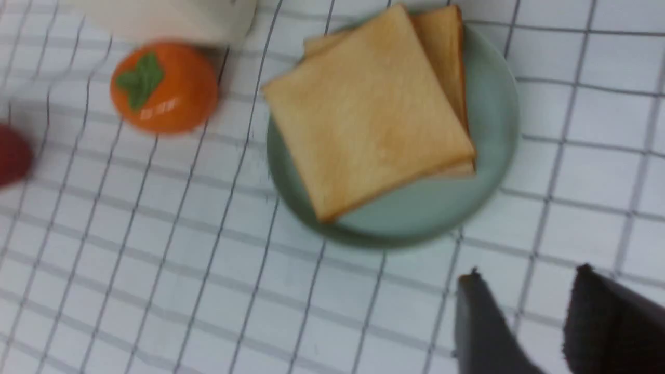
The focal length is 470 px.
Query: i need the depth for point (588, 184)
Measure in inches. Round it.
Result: ~12 inches
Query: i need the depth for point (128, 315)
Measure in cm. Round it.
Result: ~42 centimetres
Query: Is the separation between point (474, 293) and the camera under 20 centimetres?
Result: Yes
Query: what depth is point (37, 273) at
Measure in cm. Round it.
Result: ~47 centimetres
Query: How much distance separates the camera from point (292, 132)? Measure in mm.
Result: ~340 millimetres
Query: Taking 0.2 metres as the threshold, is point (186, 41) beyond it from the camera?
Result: Yes
